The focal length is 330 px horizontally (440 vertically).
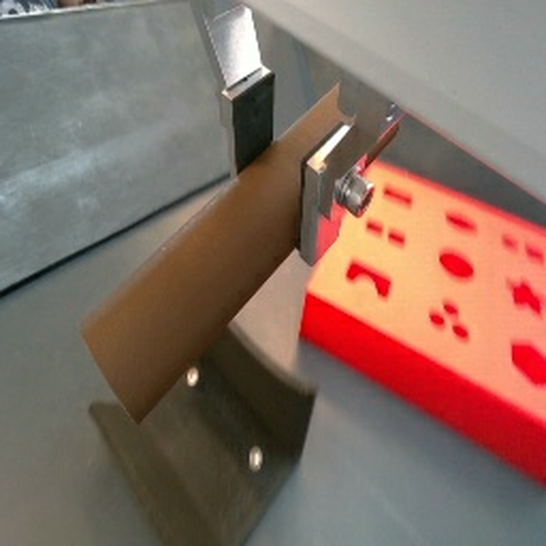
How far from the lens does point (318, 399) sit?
29.6cm

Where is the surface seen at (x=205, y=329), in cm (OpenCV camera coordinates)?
(-2.2, 1.6, 12.2)

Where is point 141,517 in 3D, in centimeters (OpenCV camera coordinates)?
(-8.7, 12.8, 23.1)

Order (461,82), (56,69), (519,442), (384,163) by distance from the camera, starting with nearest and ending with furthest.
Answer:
1. (461,82)
2. (519,442)
3. (56,69)
4. (384,163)

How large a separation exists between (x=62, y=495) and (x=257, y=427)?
0.470 ft

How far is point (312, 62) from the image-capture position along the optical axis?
618mm

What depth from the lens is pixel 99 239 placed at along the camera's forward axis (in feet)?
1.253

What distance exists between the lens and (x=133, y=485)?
0.209m

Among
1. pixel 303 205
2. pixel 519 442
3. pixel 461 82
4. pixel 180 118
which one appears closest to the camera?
pixel 461 82

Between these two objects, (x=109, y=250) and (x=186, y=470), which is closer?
(x=186, y=470)

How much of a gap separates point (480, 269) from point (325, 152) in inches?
12.00

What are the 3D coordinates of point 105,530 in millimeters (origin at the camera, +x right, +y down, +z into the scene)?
(-110, 132, 224)

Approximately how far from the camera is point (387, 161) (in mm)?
560

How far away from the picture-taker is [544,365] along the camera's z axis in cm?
28.0

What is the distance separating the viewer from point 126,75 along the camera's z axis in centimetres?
42.6

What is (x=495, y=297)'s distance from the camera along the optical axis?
31.7 cm

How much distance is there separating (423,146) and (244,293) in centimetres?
49.6

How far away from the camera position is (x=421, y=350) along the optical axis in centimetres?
27.2

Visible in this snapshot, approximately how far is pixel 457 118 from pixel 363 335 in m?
0.244

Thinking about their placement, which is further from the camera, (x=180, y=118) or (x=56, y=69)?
(x=180, y=118)

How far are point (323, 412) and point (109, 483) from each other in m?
0.173

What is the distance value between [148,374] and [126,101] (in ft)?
1.277

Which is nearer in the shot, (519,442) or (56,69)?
(519,442)
